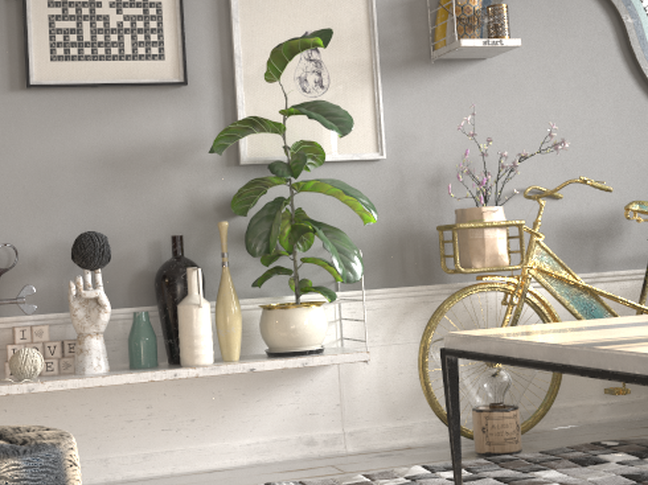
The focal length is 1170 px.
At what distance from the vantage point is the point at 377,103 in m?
4.50

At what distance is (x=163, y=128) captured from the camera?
4255 millimetres

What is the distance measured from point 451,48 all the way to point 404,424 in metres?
1.44

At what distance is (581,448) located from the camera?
13.3 feet

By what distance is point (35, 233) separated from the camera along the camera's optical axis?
4103 mm

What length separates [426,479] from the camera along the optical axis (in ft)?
12.2

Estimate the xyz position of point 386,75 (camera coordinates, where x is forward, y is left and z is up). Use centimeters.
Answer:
(454, -24, 65)

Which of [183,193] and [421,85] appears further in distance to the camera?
[421,85]

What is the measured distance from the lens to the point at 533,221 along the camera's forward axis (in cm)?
472

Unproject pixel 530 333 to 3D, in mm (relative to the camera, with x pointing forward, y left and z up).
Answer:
(2960, -518, -227)

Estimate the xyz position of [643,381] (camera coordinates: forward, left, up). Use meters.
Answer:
(2.29, -0.62, -0.27)

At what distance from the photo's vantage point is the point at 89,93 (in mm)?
4175

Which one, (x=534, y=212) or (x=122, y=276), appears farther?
(x=534, y=212)

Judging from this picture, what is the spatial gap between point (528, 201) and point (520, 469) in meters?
1.31

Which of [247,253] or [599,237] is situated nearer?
[247,253]

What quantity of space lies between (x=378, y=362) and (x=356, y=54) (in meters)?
1.18

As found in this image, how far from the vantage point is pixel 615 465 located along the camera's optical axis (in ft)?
12.3

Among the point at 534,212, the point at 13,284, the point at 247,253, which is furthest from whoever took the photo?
the point at 534,212

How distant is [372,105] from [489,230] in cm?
66

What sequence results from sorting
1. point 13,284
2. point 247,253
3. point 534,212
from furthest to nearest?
point 534,212, point 247,253, point 13,284

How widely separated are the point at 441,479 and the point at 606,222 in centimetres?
159

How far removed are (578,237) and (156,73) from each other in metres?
1.83

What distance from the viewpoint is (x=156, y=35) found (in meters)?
4.24
